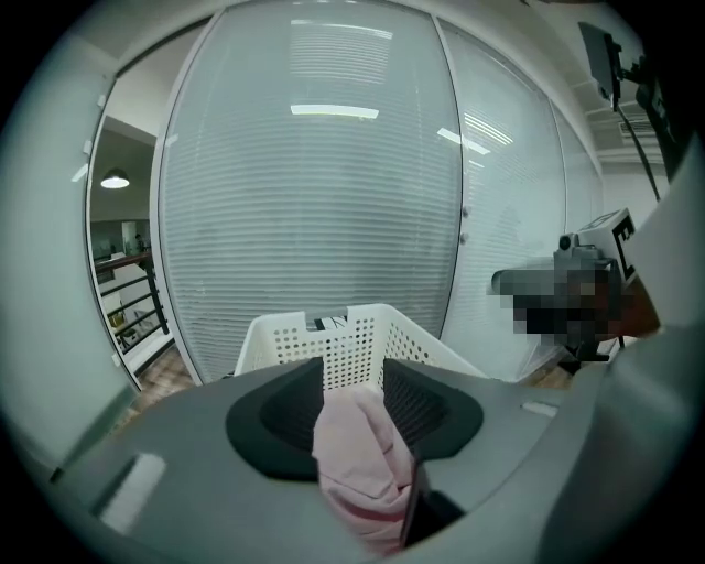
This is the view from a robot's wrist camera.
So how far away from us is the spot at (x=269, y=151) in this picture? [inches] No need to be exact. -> 16
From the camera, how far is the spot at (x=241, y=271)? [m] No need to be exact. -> 0.49
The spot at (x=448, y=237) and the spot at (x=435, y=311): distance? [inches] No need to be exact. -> 12
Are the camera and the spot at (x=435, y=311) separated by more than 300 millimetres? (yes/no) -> Yes.
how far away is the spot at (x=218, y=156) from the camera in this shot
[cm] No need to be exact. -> 38
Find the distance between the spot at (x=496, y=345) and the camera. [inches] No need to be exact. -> 30
